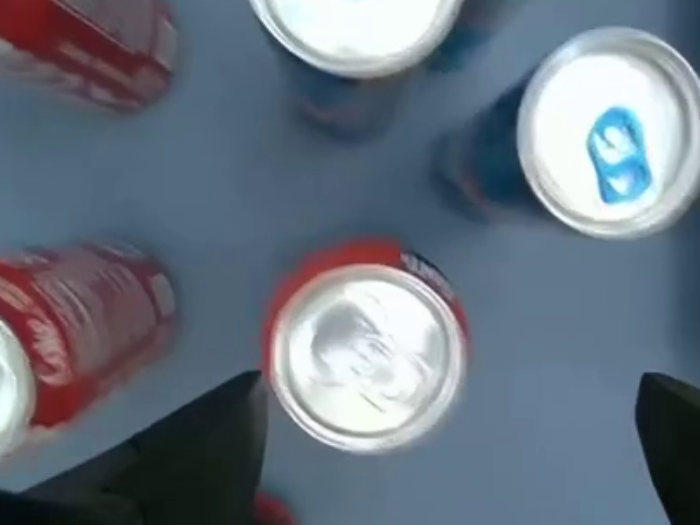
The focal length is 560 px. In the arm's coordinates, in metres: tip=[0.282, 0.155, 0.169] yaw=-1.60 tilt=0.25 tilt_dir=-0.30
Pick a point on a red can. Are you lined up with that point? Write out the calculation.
Red can: pixel (368, 354)
Going straight down, the gripper lands at: (433, 347)
Gap right in the image ≈ -0.019 m
Gap up in the image ≈ -0.003 m
Image right, in the arm's axes = (cos(yaw), sin(yaw)) = (cos(-1.60), sin(-1.60)) = (-0.029, -1.000)
Image up, in the arm's axes = (-sin(yaw), cos(yaw)) = (1.000, -0.029)
Move = gap right * image right + gap up * image up = -0.019 * (-0.029, -1.000) + (-0.003) * (1.000, -0.029) = (-0.002, 0.019) m
New position = tip + move = (0.282, 0.155) + (-0.002, 0.019) = (0.280, 0.174) m
Length of the move = sqrt((-0.002)^2 + 0.019^2) = 0.019 m
Lined up (within 0.02 m)? 0.019 < 0.02, so yes
